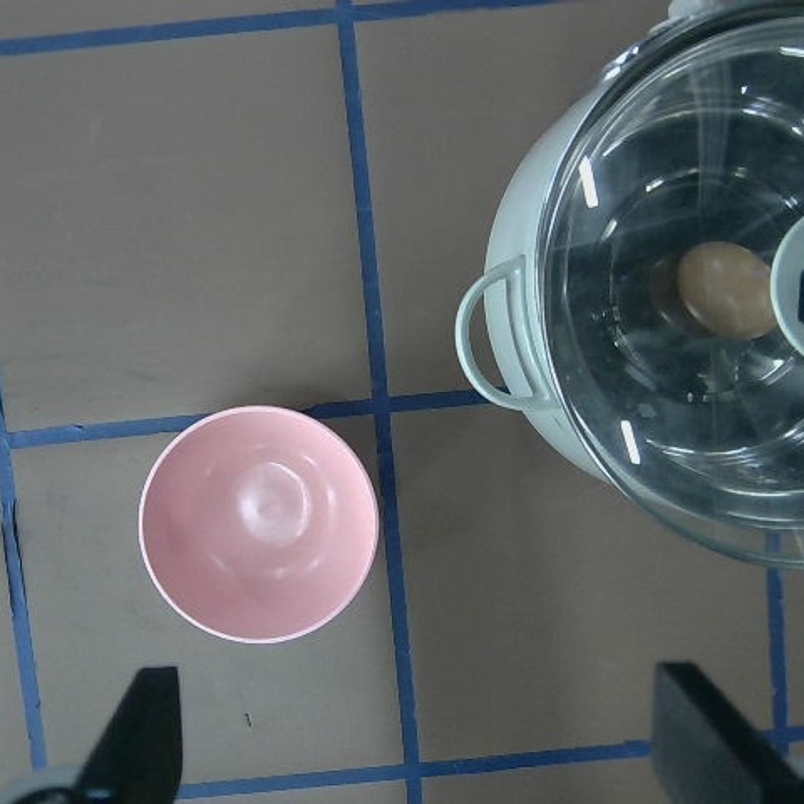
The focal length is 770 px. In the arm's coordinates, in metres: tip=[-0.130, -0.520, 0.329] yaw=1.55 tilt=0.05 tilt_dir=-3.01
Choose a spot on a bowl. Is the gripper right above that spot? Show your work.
Bowl: at (258, 523)
Spot straight below the gripper: (375, 467)
Error right in the picture ≈ -0.072 m
Error up in the picture ≈ -0.034 m
Picture right, in the arm's axes = (cos(yaw), sin(yaw)) = (cos(1.55), sin(1.55)) = (0.021, 1.000)
Picture up, in the arm's axes = (-sin(yaw), cos(yaw)) = (-1.000, 0.021)
Move = error right * picture right + error up * picture up = -0.072 * (0.021, 1.000) + (-0.034) * (-1.000, 0.021) = (0.032, -0.073) m
Target = tip + move = (-0.130, -0.520) + (0.032, -0.073) = (-0.098, -0.593) m
Distance to move = sqrt(0.032^2 + (-0.073)^2) = 0.080 m
Lined up (within 0.02 m)? 0.080 >= 0.02, so no
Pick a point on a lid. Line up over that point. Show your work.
Lid: at (739, 124)
Spot straight below the gripper: (375, 467)
Error right in the picture ≈ 0.192 m
Error up in the picture ≈ 0.189 m
Picture right, in the arm's axes = (cos(yaw), sin(yaw)) = (cos(1.55), sin(1.55)) = (0.021, 1.000)
Picture up, in the arm's axes = (-sin(yaw), cos(yaw)) = (-1.000, 0.021)
Move = error right * picture right + error up * picture up = 0.192 * (0.021, 1.000) + 0.189 * (-1.000, 0.021) = (-0.185, 0.196) m
Target = tip + move = (-0.130, -0.520) + (-0.185, 0.196) = (-0.315, -0.324) m
Distance to move = sqrt((-0.185)^2 + 0.196^2) = 0.270 m
Lined up before moving (within 0.02 m)? 0.270 >= 0.02, so no
